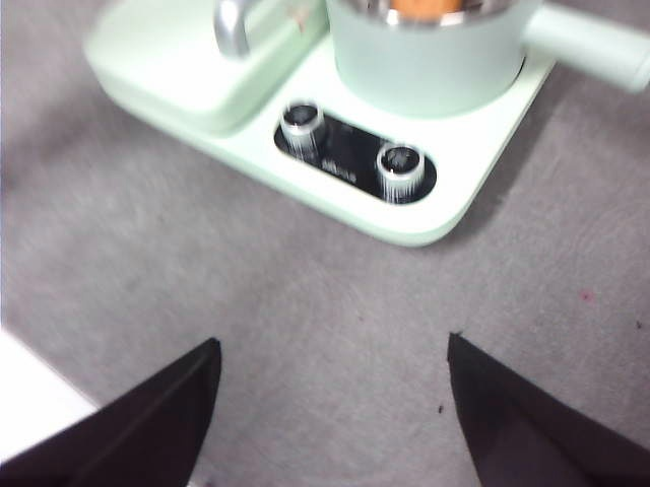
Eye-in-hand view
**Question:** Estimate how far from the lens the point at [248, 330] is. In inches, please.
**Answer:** Maybe 13.8 in.

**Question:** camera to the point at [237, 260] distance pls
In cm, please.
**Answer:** I'd say 38.0 cm.

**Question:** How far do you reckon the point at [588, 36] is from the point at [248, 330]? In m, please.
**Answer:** Just about 0.305 m.

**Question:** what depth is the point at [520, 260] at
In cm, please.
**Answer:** About 35.0 cm from the camera.

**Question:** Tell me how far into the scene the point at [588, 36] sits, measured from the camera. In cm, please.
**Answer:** The camera is 28.6 cm from the point at [588, 36].

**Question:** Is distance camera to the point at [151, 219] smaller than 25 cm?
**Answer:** no

